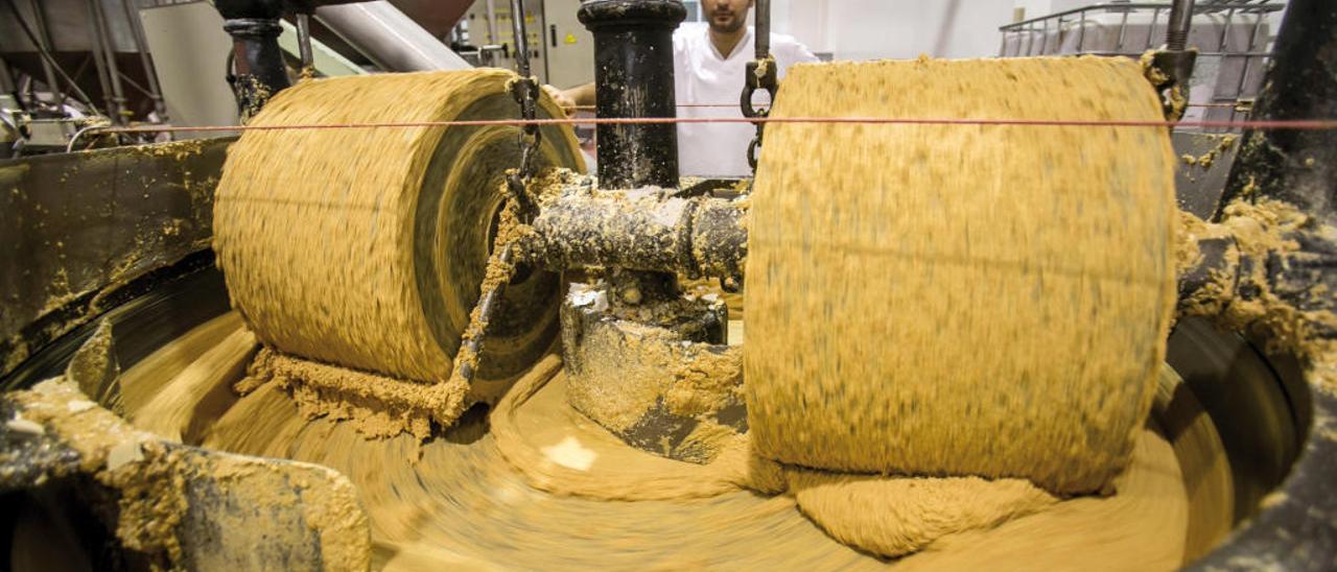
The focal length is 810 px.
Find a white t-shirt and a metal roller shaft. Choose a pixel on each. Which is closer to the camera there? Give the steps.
White t-shirt: pixel (720, 90), depth ≈ 298.0 cm
Metal roller shaft: pixel (642, 233), depth ≈ 146.1 cm
Comparison: 146.1 < 298.0
Closer to the camera: metal roller shaft
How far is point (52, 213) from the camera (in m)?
1.563
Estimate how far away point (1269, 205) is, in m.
1.181
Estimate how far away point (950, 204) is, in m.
1.105
